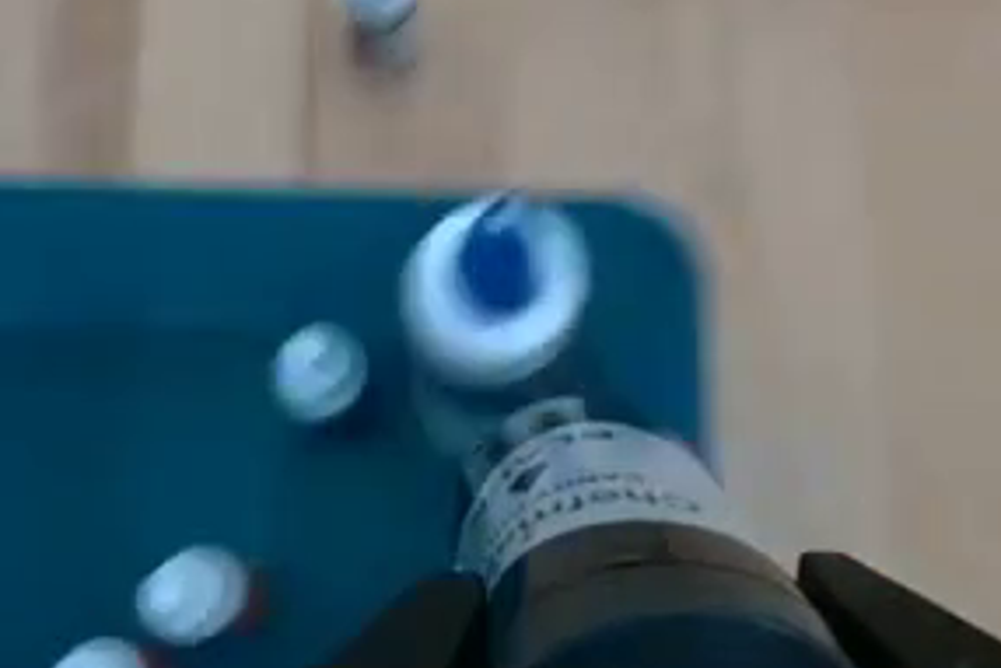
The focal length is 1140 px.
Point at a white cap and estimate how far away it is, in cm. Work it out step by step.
Location: (190, 596)
Opposite edges: (144, 629), (243, 563)
Apparent size = √((243 - 144)² + (629 - 563)²) = 119 px
Real size ≈ 2.3 cm
Distance = focal length · real size / apparent size = 1140 · 2.3 / 119 = 22.0 cm
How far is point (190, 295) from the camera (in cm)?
26.0
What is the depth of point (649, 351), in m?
0.220
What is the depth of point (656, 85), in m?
0.297
